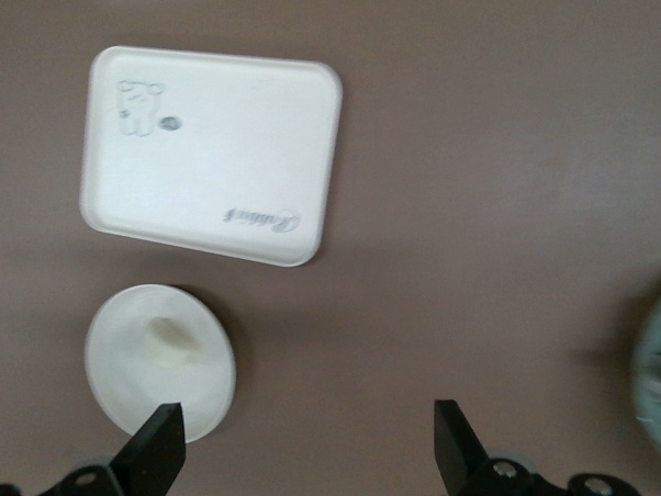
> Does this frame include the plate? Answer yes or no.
yes
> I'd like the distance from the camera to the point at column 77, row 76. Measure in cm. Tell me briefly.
In this image, the depth of the point at column 77, row 76 is roughly 53 centimetres.
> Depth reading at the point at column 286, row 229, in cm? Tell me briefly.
The point at column 286, row 229 appears at a camera distance of 48 centimetres.
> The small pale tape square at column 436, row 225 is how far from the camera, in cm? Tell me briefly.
There isn't a small pale tape square in this view.
